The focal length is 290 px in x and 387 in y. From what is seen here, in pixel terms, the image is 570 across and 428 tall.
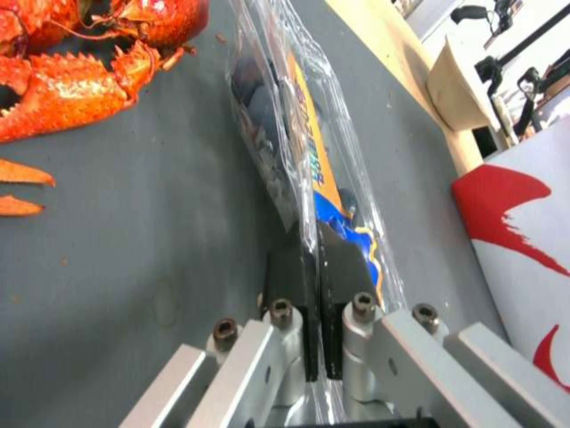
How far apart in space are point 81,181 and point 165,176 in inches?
1.33

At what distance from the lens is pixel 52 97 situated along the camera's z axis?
9.7 centimetres

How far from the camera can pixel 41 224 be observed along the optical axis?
3.90 inches

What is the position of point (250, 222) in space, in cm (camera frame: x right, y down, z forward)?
(-1.8, 0.2, 16.0)

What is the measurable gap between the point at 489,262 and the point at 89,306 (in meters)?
0.447

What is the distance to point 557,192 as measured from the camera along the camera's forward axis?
1.098 ft

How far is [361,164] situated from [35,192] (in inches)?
9.09

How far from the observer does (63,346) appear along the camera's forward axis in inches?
3.68

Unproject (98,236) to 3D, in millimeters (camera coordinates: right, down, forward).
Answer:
(-70, 6, 110)

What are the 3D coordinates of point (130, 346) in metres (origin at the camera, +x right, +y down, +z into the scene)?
(-0.056, 0.035, 0.105)

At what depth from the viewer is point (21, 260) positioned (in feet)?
0.305

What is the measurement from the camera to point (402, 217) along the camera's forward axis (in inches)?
11.37

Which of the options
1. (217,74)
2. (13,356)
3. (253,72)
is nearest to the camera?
(13,356)

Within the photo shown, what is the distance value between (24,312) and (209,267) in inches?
2.57

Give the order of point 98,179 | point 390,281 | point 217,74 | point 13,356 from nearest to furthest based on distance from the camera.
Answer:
point 13,356
point 98,179
point 217,74
point 390,281

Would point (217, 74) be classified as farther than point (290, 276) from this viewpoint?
Yes

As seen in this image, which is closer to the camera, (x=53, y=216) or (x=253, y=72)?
(x=53, y=216)

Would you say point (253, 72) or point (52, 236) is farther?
point (253, 72)

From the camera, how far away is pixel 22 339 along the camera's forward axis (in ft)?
0.288

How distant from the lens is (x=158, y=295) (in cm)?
11.7

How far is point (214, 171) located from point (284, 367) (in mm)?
93

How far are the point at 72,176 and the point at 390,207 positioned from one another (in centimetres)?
25.0

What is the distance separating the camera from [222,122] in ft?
0.559
